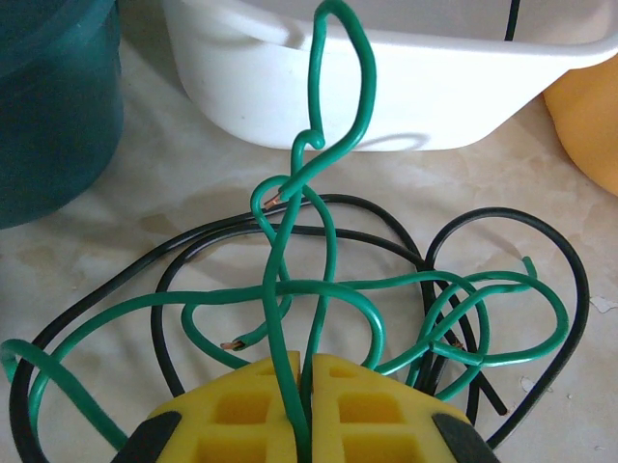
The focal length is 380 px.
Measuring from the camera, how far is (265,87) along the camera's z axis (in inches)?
4.25

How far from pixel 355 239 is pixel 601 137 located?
118 mm

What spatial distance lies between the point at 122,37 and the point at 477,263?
172 millimetres

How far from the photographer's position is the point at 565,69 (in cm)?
11.4

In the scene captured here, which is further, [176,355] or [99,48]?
[176,355]

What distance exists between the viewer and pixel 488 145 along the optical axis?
175mm

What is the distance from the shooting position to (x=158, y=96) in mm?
149

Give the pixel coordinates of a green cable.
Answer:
[316, 78]

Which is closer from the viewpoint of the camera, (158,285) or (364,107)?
(364,107)

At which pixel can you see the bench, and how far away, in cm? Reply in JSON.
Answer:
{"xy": [175, 155], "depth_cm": 14.0}

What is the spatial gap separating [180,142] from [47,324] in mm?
75

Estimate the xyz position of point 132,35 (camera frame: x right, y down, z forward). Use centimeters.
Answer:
(-7.2, -8.4, 15.8)

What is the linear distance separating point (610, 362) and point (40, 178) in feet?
0.660

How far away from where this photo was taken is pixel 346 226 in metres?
0.143

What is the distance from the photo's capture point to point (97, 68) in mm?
89

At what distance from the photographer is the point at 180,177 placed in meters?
0.137

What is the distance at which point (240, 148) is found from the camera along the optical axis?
0.147m

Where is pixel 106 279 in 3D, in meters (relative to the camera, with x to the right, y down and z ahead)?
(-0.061, 0.014, 0.118)

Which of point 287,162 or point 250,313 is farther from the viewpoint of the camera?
point 287,162
